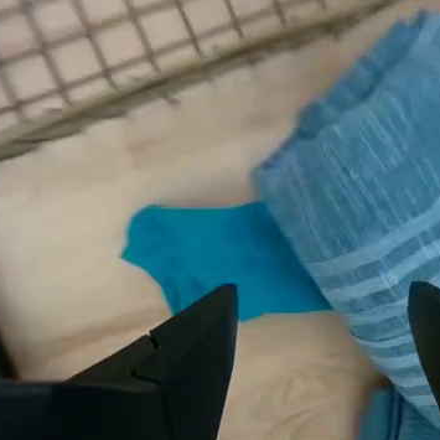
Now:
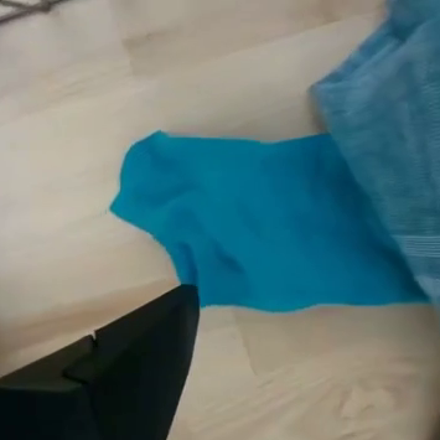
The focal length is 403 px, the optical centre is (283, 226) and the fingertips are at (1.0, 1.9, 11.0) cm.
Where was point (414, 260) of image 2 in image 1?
[317, 280]
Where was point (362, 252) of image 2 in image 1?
[289, 276]
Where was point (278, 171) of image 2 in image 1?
[232, 227]
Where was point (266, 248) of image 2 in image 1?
[225, 277]
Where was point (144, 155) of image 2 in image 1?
[144, 220]
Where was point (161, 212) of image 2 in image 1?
[156, 257]
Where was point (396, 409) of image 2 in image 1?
[327, 393]
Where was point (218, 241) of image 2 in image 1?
[194, 275]
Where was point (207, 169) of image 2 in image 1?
[186, 227]
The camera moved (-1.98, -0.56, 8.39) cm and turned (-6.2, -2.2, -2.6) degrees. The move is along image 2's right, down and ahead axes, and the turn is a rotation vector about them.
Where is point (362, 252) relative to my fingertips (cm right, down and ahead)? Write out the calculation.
Same point in image 1: (289, 276)
Lens distortion: small
With the camera's turn undone = (289, 276) rotated by (6.2, 2.2, 2.6) degrees = (303, 233)
Parallax in x = 303 - 362 = -59 px
Pixels from centre = 303 - 283 = 20 px
Depth = (focal length * move right - pixels from centre * move ahead) / parallax = (403 * (-1.98) - 20 * 8.39) / (-59) = (-797.94 - 167.8) / (-59) = -965.74 / (-59) = 16.4 cm
Right of the camera = (x - centre x) * depth / focal length = (362 - 283) * 16.4 / 403 = 3.2 cm
Down from the camera = (y - centre y) * depth / focal length = (252 - 226) * 16.4 / 403 = 1.1 cm
From the fingertips = (right, down, depth) - fingertips = (3.2, 1.1, 16.4) - (1.0, 1.9, 11.0) = (2.2, -0.8, 5.4) cm
Would closing now pinch that exact spot? no
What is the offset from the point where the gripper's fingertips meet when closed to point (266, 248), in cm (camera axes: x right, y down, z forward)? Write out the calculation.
Same point in image 1: (225, 277)
Lens distortion: small
With the camera's turn undone = (225, 277) rotated by (6.2, 2.2, 2.6) degrees = (240, 231)
Parallax in x = 240 - 266 = -26 px
Pixels from centre = 240 - 283 = -43 px
Depth = (focal length * move right - pixels from centre * move ahead) / parallax = (403 * (-1.98) - (-43) * 8.39) / (-26) = (-797.94 - (-360.77)) / (-26) = -437.17 / (-26) = 16.8 cm
Right of the camera = (x - centre x) * depth / focal length = (266 - 283) * 16.8 / 403 = -0.7 cm
Down from the camera = (y - centre y) * depth / focal length = (248 - 226) * 16.8 / 403 = 0.9 cm
From the fingertips = (right, down, depth) - fingertips = (-0.7, 0.9, 16.8) - (1.0, 1.9, 11.0) = (-1.7, -1.0, 5.8) cm
Would closing now pinch that exact spot? no
